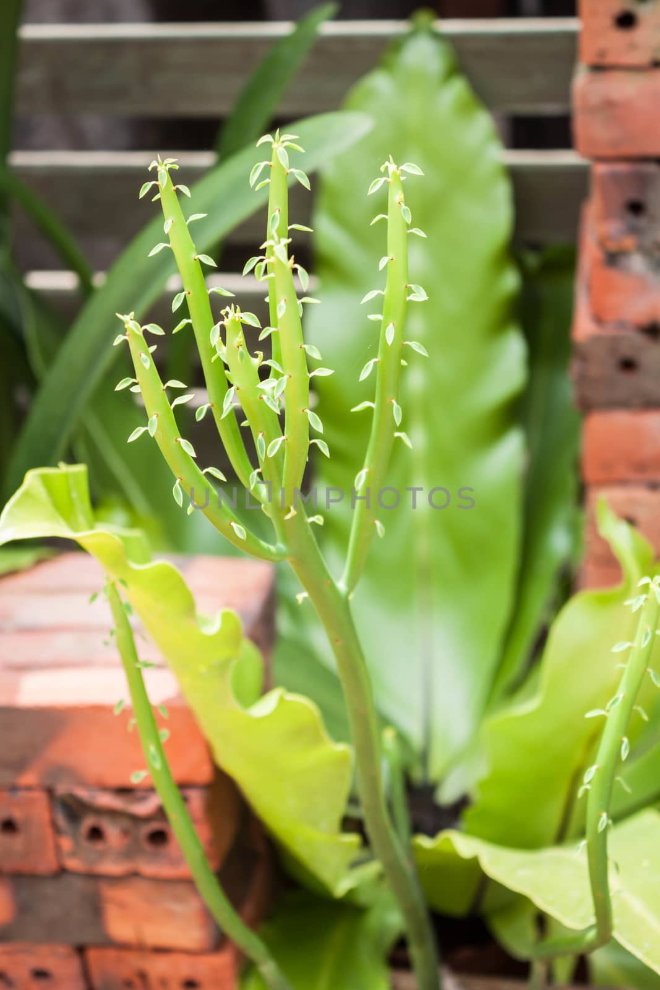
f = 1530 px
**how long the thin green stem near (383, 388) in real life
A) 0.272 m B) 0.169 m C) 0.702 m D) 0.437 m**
B

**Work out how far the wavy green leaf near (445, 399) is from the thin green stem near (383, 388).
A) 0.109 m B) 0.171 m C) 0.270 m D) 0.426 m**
D

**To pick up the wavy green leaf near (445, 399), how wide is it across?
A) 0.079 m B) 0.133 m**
B

